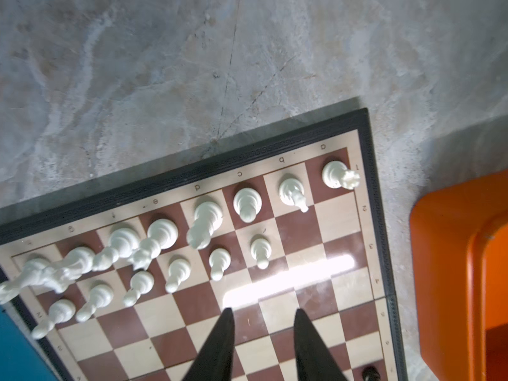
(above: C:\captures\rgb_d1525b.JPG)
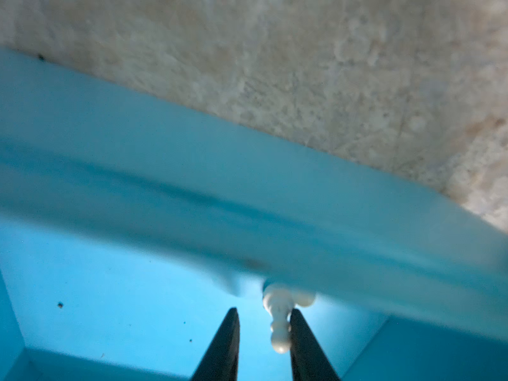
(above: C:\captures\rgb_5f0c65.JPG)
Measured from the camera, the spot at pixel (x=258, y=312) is 11 cm away.
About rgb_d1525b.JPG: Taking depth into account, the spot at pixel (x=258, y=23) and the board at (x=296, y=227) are 14 cm apart.
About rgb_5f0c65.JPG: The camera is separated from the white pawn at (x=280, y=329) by 8 cm.
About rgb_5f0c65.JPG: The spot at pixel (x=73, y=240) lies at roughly 9 cm from the camera.
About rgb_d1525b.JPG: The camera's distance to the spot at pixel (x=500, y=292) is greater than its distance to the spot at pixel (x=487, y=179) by 3 cm.
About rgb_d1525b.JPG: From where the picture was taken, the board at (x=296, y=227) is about 16 cm away.
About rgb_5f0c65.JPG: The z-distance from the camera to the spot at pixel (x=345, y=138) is 7 cm.
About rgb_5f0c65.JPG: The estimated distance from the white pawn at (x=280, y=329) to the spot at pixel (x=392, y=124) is 8 cm.
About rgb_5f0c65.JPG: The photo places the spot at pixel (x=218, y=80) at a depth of 7 cm.
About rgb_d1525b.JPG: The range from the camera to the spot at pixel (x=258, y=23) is 15 cm.
